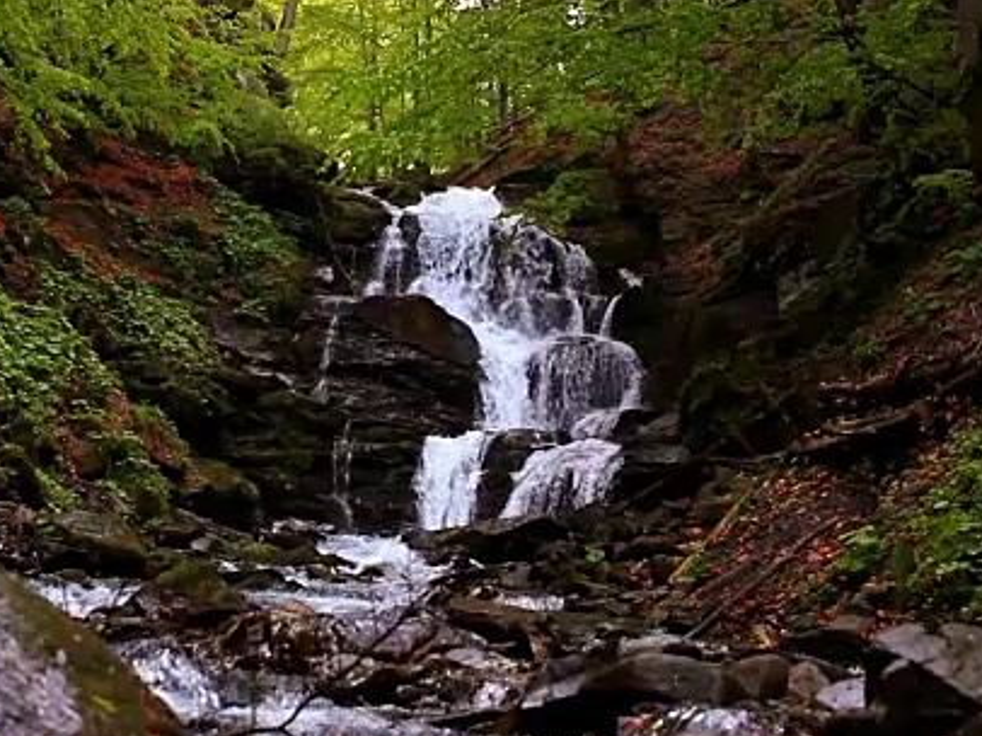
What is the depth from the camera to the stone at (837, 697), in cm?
537.5
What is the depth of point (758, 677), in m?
5.938
